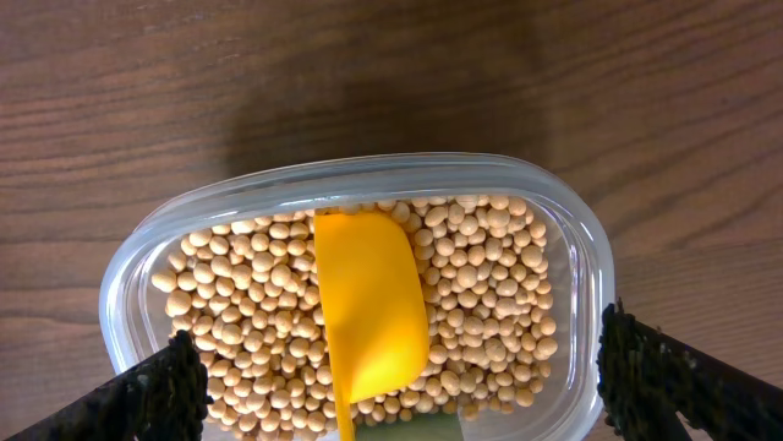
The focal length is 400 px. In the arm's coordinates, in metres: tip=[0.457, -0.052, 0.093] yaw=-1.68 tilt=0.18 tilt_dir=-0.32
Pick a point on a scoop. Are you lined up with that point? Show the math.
Scoop: at (368, 276)
Spot straight below the gripper: (383, 296)
Offset right in the picture ≈ -0.005 m
Offset up in the picture ≈ 0.007 m
Picture right, in the arm's axes = (cos(yaw), sin(yaw)) = (cos(-1.68), sin(-1.68)) = (-0.109, -0.994)
Picture up, in the arm's axes = (-sin(yaw), cos(yaw)) = (0.994, -0.109)
Move = offset right × picture right + offset up × picture up = -0.005 × (-0.109, -0.994) + 0.007 × (0.994, -0.109) = (0.008, 0.004) m
Goal = tip + move = (0.457, -0.052) + (0.008, 0.004) = (0.465, -0.048) m
Length of the move = √(0.008² + 0.004²) = 0.009 m
Lined up (within 0.02 m)? 0.009 < 0.02, so yes
